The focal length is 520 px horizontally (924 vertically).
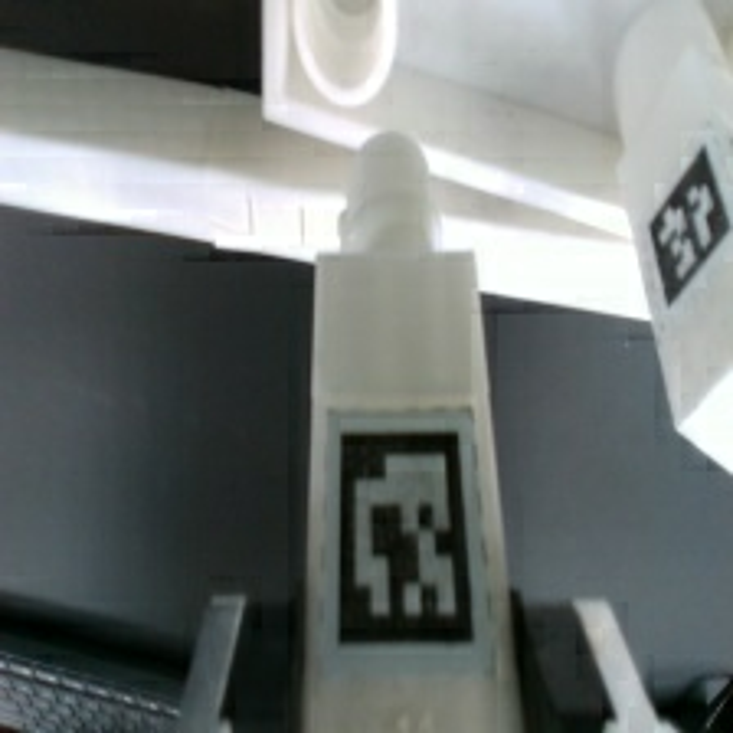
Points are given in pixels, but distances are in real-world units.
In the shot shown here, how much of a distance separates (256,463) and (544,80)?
205mm

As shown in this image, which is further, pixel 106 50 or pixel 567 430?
pixel 567 430

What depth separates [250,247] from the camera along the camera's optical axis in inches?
7.94

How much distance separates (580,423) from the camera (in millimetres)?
282

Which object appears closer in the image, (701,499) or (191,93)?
(191,93)

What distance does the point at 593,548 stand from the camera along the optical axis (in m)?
0.333

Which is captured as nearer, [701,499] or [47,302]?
[47,302]

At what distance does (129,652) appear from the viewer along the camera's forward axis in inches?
17.79

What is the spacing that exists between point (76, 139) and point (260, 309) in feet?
0.308

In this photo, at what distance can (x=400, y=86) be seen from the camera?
0.655 ft

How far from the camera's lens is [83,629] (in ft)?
1.443

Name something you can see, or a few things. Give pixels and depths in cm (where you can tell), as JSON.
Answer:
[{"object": "tagged leg", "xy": [682, 214], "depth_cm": 16.0}, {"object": "round white socket", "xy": [335, 47], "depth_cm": 17.8}, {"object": "held leg", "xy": [400, 427]}]

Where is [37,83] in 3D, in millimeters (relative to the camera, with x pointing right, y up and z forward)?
(-127, 59, 196)

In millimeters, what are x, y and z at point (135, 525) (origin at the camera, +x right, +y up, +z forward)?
(-162, -64, 357)

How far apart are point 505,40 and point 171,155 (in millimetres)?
125

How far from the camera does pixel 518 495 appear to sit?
1.030 feet

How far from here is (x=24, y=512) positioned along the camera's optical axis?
361 millimetres

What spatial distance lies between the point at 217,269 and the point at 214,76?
60 mm
